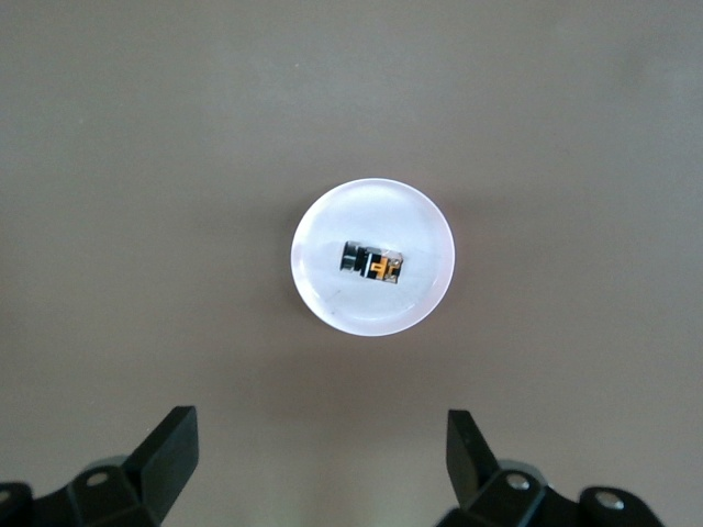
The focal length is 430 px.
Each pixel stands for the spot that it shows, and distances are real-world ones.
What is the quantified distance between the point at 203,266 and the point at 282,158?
0.157m

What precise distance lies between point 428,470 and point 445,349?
0.181m

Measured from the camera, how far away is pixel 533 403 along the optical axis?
55.3cm

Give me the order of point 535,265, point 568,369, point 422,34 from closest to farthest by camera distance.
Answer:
1. point 422,34
2. point 535,265
3. point 568,369

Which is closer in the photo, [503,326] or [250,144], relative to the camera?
[250,144]

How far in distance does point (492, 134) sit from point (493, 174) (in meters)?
0.043

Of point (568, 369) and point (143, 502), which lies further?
point (568, 369)

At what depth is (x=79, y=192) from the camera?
474 mm

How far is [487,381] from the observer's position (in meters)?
0.544

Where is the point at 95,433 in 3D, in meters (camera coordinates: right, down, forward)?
(-0.342, 0.222, 0.556)

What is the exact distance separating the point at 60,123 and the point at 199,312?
0.254 m

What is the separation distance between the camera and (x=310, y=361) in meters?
0.534

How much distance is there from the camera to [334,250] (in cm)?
49.4

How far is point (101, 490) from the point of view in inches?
3.99

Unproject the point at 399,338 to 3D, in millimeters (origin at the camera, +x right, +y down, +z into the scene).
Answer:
(56, 91, 528)

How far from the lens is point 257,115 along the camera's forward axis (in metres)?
0.456

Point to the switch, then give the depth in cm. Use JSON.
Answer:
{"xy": [371, 264], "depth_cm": 46.5}

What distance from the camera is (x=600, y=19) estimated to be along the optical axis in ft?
1.429
